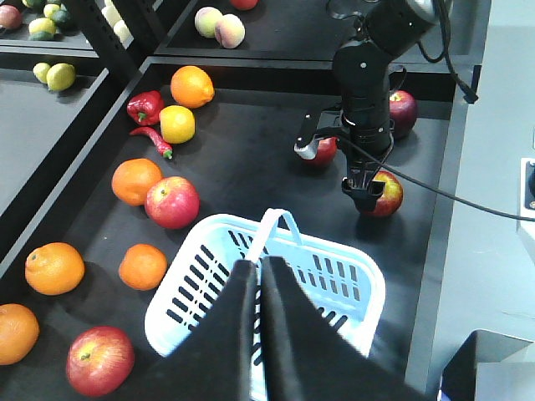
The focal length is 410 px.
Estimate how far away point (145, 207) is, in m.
0.743
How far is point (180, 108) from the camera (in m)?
0.884
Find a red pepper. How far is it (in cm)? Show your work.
Position in the image: (144, 108)
Endpoints: (127, 112), (164, 105)
Size in the image = sqrt((164 - 127)^2 + (112 - 105)^2) = 38 px
Physical size: about 8.5 cm
Distance from the camera = focal length * physical size / size in the image = 410 * 8.5 / 38 = 91.7 cm
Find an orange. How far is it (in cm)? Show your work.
Position in the image: (54, 271)
Endpoints: (55, 242), (55, 294)
Size in the image = 294 - 242 = 52 px
Physical size: about 9.0 cm
Distance from the camera = focal length * physical size / size in the image = 410 * 9.0 / 52 = 71.0 cm
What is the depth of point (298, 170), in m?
0.787
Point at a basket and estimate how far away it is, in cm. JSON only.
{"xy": [340, 279], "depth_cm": 56.3}
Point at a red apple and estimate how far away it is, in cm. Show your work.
Position in the image: (101, 358)
Endpoints: (67, 361), (134, 361)
Size in the image = 134 - 67 = 67 px
Physical size: about 9.4 cm
Distance from the camera = focal length * physical size / size in the image = 410 * 9.4 / 67 = 57.5 cm
